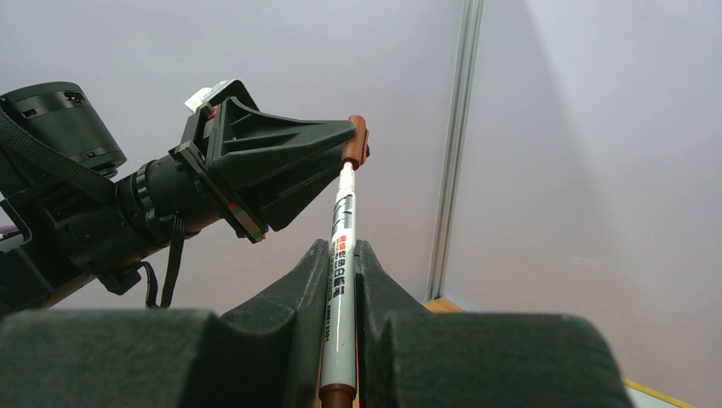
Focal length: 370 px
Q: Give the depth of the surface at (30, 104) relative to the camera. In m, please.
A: 0.221 m or so.
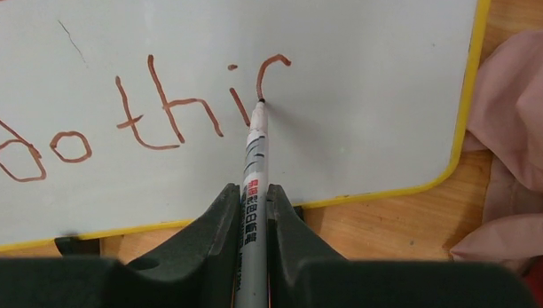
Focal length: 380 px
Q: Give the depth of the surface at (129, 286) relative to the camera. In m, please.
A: 0.040 m or so.
